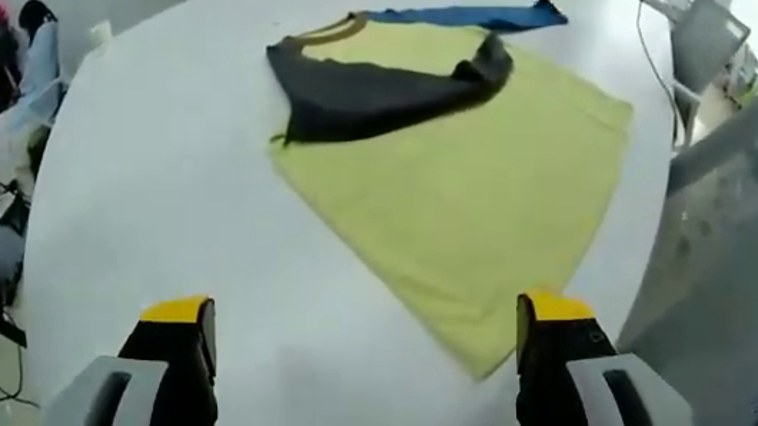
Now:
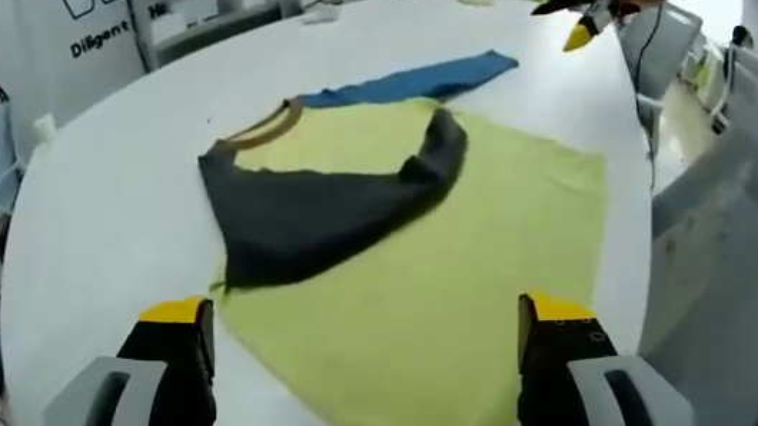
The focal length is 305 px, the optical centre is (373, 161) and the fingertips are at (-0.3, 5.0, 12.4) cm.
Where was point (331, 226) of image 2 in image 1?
[388, 101]
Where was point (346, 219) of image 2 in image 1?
[403, 98]
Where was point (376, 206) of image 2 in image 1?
[430, 92]
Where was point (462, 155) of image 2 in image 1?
[507, 74]
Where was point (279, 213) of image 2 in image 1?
[342, 89]
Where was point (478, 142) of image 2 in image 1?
[522, 70]
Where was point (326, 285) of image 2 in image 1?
[378, 146]
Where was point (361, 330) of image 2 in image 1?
[404, 185]
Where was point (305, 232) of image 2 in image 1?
[364, 104]
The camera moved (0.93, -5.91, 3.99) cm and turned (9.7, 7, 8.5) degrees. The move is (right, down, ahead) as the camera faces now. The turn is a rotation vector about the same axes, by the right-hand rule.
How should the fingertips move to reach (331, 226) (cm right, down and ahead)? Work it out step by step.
In image 1: (388, 101)
Lens distortion: small
With the camera's turn undone = (388, 101) rotated by (-9.7, -7, -8.5) degrees = (346, 154)
Parallax in y = 154 - 226 = -72 px
Pixels from centre = 154 - 161 = -7 px
Depth = (focal length * move down - pixels from centre * move ahead) / parallax = (305 * (-5.91) - (-7) * 3.99) / (-72) = (-1802.55 - (-27.93)) / (-72) = -1774.62 / (-72) = 24.6 cm
Right of the camera = (x - centre x) * depth / focal length = (331 - 373) * 24.6 / 305 = -3.4 cm
Down from the camera = (y - centre y) * depth / focal length = (226 - 161) * 24.6 / 305 = 5.2 cm
From the fingertips = (right, down, depth) - fingertips = (-3.4, 5.2, 24.6) - (-0.3, 5.0, 12.4) = (-3.1, 0.2, 12.2) cm
If I closed now, would that point be between the fingertips? no
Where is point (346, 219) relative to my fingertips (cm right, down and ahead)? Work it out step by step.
In image 1: (403, 98)
Lens distortion: small
With the camera's turn undone = (403, 98) rotated by (-9.7, -7, -8.5) degrees = (360, 150)
Parallax in y = 150 - 219 = -69 px
Pixels from centre = 150 - 161 = -11 px
Depth = (focal length * move down - pixels from centre * move ahead) / parallax = (305 * (-5.91) - (-11) * 3.99) / (-69) = (-1802.55 - (-43.89)) / (-69) = -1758.66 / (-69) = 25.5 cm
Right of the camera = (x - centre x) * depth / focal length = (346 - 373) * 25.5 / 305 = -2.3 cm
Down from the camera = (y - centre y) * depth / focal length = (219 - 161) * 25.5 / 305 = 4.8 cm
From the fingertips = (right, down, depth) - fingertips = (-2.3, 4.8, 25.5) - (-0.3, 5.0, 12.4) = (-2.0, -0.2, 13.1) cm
If I closed now, would that point be between the fingertips? no
